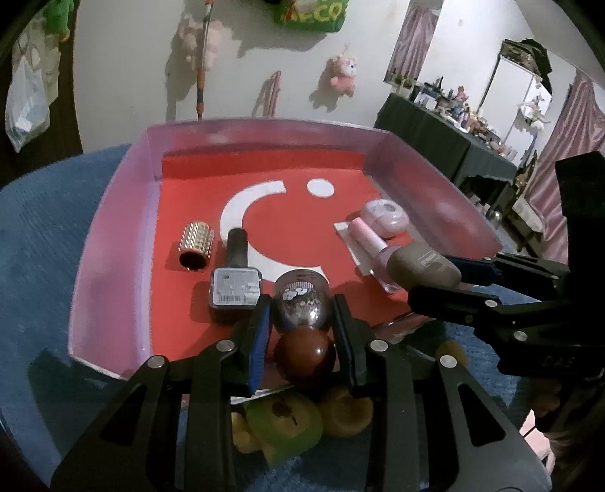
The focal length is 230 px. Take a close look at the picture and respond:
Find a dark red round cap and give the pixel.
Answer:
[304,358]

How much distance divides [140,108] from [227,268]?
1195mm

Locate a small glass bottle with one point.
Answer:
[301,303]

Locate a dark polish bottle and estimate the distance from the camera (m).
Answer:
(235, 280), 0.141 m

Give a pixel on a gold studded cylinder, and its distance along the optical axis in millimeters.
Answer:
(196,245), 152 millimeters

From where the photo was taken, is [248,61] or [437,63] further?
[437,63]

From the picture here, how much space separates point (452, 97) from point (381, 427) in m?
2.049

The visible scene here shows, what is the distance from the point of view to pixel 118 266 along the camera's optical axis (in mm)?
114

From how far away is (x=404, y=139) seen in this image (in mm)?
1239

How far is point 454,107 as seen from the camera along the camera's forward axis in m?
1.246

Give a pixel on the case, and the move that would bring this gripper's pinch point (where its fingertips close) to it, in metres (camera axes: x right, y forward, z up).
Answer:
(424, 265), offset (0.075, -0.004, 0.021)

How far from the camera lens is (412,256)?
13.2 centimetres

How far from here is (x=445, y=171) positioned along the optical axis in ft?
3.356

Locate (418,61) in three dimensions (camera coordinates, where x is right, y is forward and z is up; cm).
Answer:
(80.0, 107.6, 122.0)

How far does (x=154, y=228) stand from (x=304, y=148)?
0.191m

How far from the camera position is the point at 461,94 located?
1.312 meters

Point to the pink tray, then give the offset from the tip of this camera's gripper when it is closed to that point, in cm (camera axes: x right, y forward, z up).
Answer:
(114, 235), offset (-11.8, -1.7, 3.9)

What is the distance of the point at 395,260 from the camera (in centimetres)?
13.6

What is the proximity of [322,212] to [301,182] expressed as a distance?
2.05 inches

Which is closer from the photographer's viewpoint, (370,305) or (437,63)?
(370,305)

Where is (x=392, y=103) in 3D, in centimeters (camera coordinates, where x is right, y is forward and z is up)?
(59.7, 124.1, 89.8)

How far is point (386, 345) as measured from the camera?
0.075m
